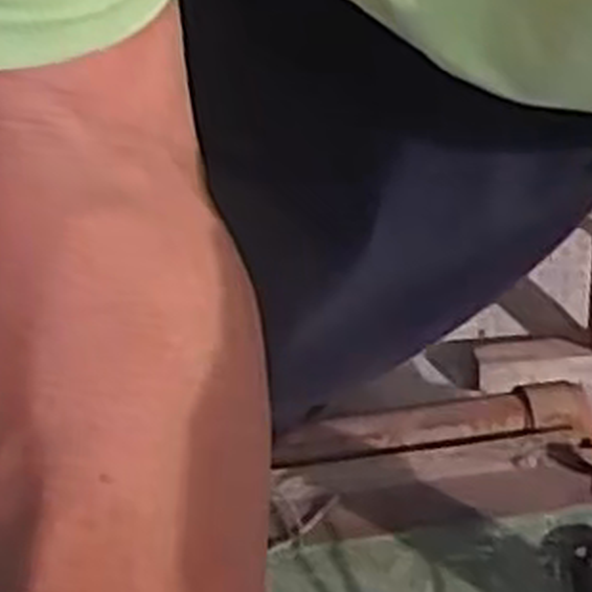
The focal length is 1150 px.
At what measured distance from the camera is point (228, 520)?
0.266 meters

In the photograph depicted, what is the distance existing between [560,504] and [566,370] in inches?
10.55

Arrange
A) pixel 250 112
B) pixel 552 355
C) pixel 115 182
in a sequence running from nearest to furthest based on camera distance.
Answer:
pixel 115 182 < pixel 250 112 < pixel 552 355

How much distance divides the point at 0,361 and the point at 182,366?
4.3 centimetres

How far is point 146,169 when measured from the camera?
312 mm

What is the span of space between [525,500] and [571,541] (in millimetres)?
35

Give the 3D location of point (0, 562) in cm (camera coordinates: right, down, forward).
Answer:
(-6.2, 5.6, 24.3)

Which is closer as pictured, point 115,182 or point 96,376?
point 96,376

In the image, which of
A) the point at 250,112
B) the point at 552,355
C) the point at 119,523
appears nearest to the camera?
the point at 119,523

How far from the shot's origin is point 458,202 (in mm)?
461

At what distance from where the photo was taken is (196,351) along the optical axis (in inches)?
11.16

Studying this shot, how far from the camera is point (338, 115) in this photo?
1.384ft

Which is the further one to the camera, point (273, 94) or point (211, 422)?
point (273, 94)

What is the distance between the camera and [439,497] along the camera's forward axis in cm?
55.2

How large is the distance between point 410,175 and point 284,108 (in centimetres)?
6.0

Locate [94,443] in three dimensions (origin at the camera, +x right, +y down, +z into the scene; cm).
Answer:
(-4.5, 3.3, 25.5)

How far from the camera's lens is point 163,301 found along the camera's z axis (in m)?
0.285

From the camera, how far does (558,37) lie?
0.993 feet

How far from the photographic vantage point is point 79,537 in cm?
24.0

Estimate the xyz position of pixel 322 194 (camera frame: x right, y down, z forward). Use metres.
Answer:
(0.010, -0.036, 0.411)

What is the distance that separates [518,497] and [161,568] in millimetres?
347

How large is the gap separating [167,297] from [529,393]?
29.5 centimetres

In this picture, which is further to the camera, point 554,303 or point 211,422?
point 554,303
